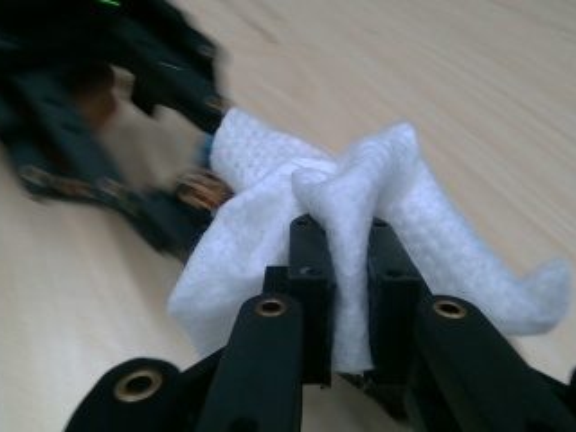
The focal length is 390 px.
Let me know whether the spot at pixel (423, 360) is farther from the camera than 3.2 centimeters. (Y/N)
Y
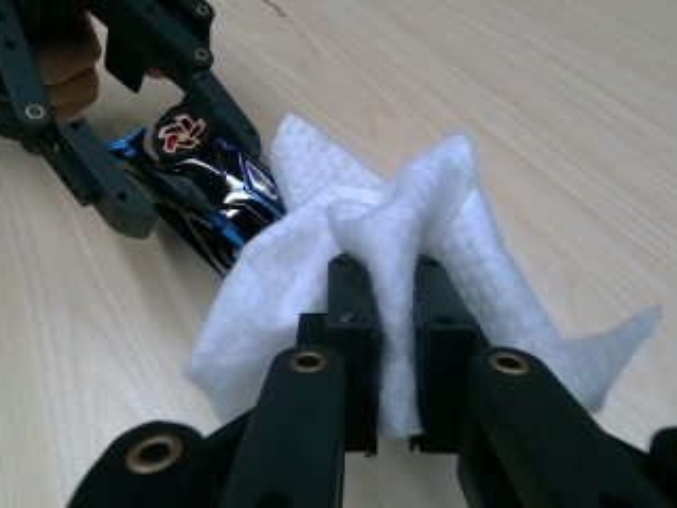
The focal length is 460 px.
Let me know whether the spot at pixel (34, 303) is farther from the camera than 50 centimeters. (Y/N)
N
